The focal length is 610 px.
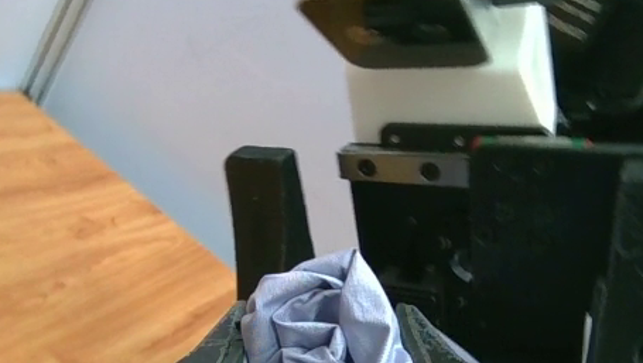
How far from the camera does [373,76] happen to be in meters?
0.183

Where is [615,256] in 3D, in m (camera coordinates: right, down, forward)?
(0.068, 0.017, 0.138)

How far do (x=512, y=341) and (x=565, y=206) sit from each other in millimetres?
53

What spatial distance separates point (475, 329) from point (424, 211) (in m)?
0.041

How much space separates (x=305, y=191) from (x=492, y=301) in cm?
69.1

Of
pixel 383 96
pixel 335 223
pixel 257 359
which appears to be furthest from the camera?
pixel 335 223

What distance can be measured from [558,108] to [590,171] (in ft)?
0.239

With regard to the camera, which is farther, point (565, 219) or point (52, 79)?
point (52, 79)

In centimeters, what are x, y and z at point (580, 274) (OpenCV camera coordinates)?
(7.0, 2.5, 16.1)

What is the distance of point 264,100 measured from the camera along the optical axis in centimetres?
87.0

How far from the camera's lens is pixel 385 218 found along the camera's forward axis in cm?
20.2

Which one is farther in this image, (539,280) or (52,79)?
(52,79)

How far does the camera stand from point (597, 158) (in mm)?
149

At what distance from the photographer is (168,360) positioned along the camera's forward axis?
620 mm

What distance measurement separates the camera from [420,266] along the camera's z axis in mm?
201

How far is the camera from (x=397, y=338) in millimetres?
113

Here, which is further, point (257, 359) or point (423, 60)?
point (423, 60)

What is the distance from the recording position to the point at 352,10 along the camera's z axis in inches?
6.06

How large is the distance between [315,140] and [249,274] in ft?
2.208

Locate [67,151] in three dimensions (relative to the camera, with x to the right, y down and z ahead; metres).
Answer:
(-0.354, -0.040, 0.862)

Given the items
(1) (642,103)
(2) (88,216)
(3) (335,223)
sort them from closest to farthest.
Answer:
1. (1) (642,103)
2. (2) (88,216)
3. (3) (335,223)

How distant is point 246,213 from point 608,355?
0.343ft

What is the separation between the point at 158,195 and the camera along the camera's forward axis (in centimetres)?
93.5
